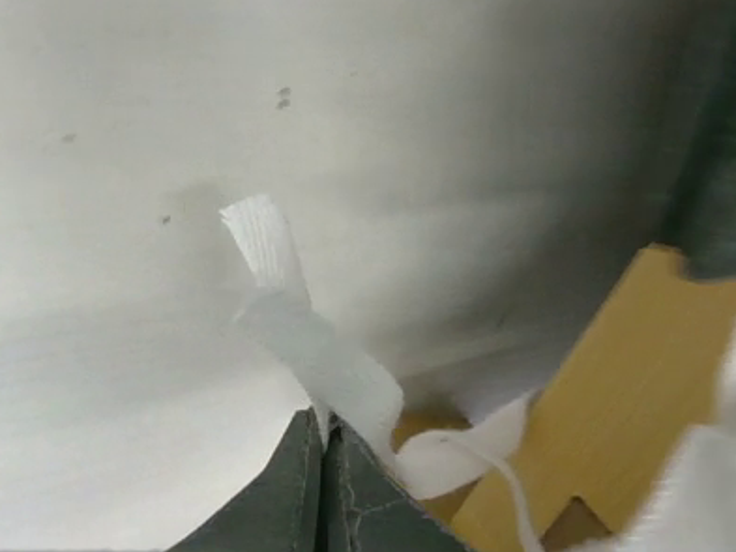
Which is nearer to the camera, would you say: the spot at pixel (x=581, y=352) or the spot at pixel (x=205, y=532)?

The spot at pixel (x=205, y=532) is in front.

What's the camera's distance to the spot at pixel (x=195, y=122)? Roughly is fine.

Its depth is about 6 inches.

Report the depth value at the spot at pixel (x=510, y=100). Roughly is fine.

7 inches from the camera.

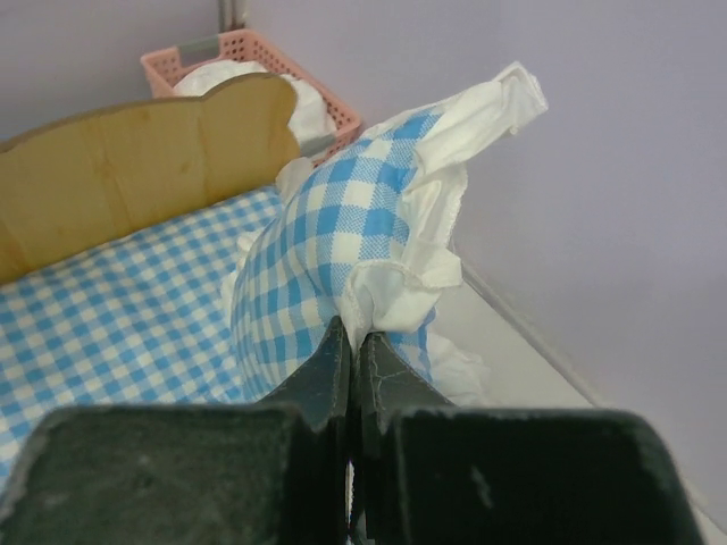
Which is nearer to the camera, would you say: the spot at pixel (x=44, y=24) or the spot at pixel (x=226, y=21)?

The spot at pixel (x=44, y=24) is in front.

What's the camera's distance to the spot at pixel (x=698, y=367)? Roughly is fine.

Its depth is about 18 inches.

Report the depth value at the spot at pixel (x=118, y=126). Roughly is fine.

14 inches from the camera.

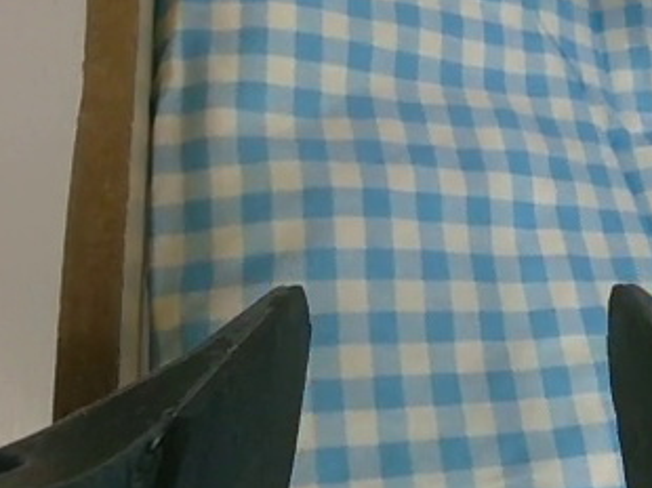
Which is nearer to the camera, would you say: the spot at pixel (x=343, y=108) or the spot at pixel (x=131, y=5)?

The spot at pixel (x=131, y=5) is in front.

What's the camera's distance to the spot at pixel (x=3, y=194)? Roughly is fine.

Its depth is about 15 inches.

Report the depth value at the spot at pixel (x=409, y=247). Roughly is fine.

11 inches from the camera.

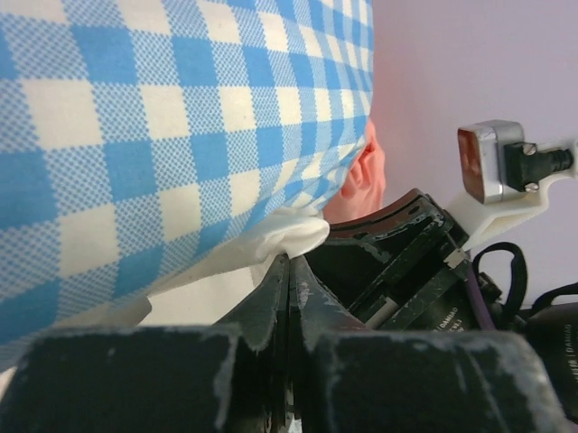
Which is nearer to the camera, would you say: the spot at pixel (x=408, y=54) or the spot at pixel (x=81, y=262)?

The spot at pixel (x=81, y=262) is in front.

What's the camera's distance to the spot at pixel (x=530, y=110)? Roughly is fine.

Its depth is about 18 inches.

Report the depth value at the spot at pixel (x=395, y=79). Roughly is fine.

20 inches from the camera.

